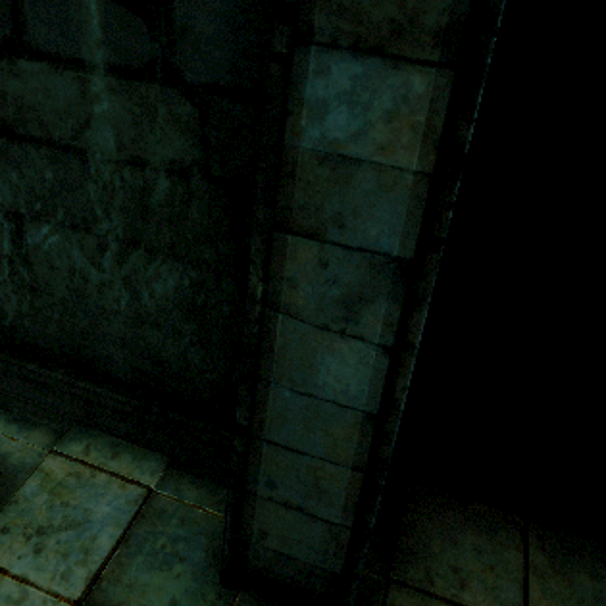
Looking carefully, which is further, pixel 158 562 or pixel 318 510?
pixel 158 562

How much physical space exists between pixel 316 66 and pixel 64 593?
322cm

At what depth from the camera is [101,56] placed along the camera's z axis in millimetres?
3182

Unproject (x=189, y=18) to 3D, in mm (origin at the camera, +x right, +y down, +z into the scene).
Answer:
(-571, -1436, 2909)

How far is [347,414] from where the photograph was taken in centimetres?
292

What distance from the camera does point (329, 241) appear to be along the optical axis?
248 cm

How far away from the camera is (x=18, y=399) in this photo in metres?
4.67

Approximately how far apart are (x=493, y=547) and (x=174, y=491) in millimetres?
2088

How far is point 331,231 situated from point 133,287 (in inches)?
81.4

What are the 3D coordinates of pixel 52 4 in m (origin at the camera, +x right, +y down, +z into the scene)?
(-1.34, -1.61, 3.09)

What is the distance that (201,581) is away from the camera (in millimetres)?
3839

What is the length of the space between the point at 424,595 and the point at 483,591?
0.37 meters

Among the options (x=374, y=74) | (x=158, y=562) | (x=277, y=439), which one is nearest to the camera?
(x=374, y=74)

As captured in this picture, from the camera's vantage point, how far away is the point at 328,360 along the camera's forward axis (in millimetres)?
2794

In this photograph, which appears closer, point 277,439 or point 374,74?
point 374,74

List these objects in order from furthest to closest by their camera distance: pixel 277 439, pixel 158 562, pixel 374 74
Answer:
pixel 158 562 → pixel 277 439 → pixel 374 74

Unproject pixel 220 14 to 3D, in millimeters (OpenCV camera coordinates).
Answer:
(-408, -1426, 2851)

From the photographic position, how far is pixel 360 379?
279 cm

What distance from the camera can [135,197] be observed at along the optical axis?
3.66m

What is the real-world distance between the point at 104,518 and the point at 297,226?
2.56 m

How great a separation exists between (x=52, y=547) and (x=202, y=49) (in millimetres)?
3032

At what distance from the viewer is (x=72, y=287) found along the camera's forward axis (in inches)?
169
